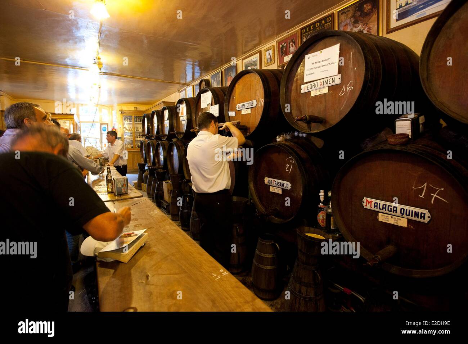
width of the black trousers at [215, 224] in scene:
0.31 meters
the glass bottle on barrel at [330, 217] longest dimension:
0.31 meters
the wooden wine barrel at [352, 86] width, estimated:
0.69 meters
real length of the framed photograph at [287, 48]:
0.46 meters
